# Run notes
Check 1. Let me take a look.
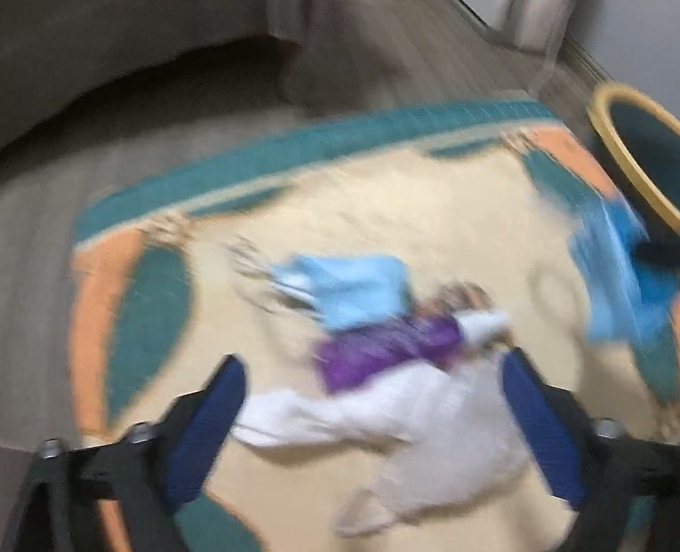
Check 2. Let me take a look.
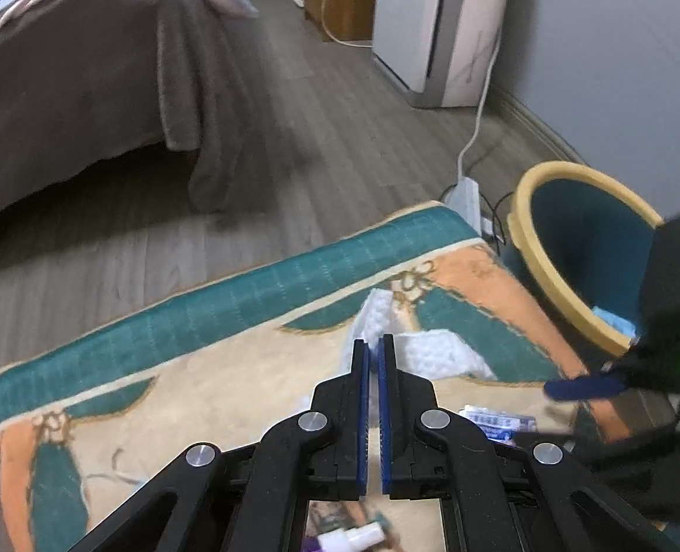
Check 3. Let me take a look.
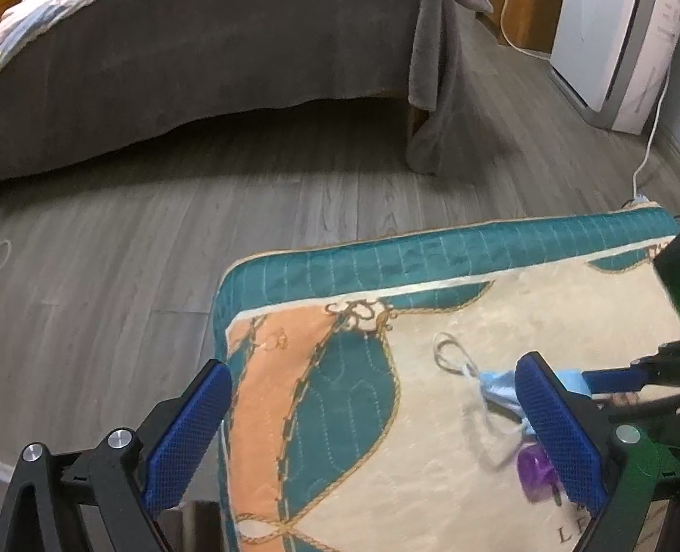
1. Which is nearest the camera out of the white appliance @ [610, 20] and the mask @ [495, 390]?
the mask
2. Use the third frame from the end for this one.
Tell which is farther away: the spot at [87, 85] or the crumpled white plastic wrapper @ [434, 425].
the spot at [87, 85]
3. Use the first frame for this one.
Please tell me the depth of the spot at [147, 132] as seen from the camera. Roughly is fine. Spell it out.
sixty-six centimetres
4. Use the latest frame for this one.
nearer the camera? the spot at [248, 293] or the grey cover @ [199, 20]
the spot at [248, 293]
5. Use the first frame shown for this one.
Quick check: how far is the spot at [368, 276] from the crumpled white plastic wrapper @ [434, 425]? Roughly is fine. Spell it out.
ten centimetres
